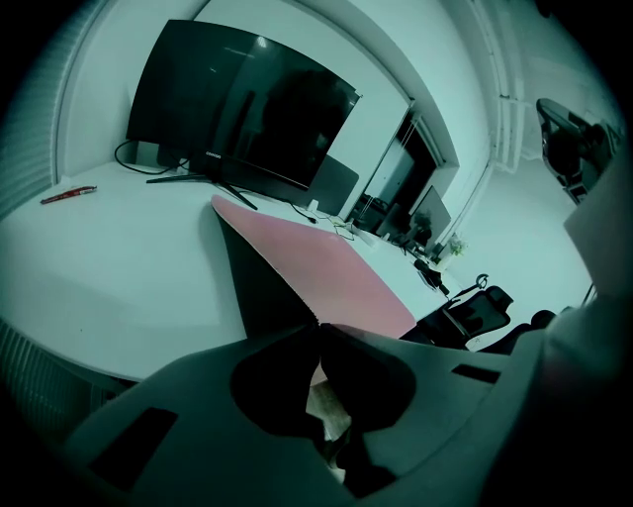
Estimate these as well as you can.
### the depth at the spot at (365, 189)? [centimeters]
Approx. 108.5 cm

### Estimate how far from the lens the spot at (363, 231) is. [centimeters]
Approx. 76.2 cm

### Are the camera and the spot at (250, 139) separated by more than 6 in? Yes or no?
Yes

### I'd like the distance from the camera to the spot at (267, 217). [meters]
Approx. 0.407 m

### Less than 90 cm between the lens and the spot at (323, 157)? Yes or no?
Yes

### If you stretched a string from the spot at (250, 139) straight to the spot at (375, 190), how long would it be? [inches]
Approx. 48.1 in

